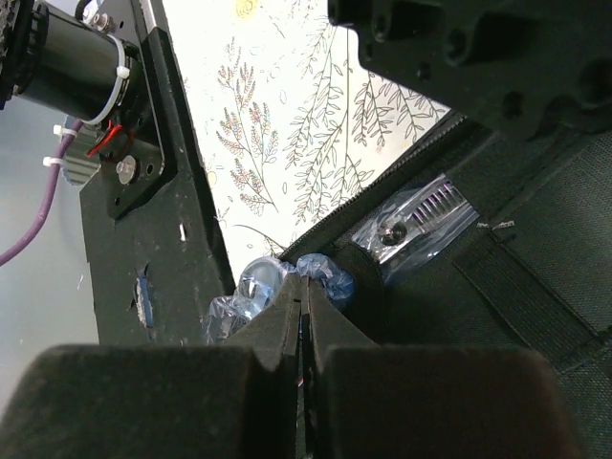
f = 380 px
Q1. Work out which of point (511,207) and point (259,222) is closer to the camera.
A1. point (511,207)

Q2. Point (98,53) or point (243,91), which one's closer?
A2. point (243,91)

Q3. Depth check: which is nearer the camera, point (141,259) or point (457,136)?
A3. point (457,136)

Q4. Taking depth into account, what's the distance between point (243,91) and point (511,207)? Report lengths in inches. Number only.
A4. 5.8

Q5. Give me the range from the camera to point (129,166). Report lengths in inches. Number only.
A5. 9.9

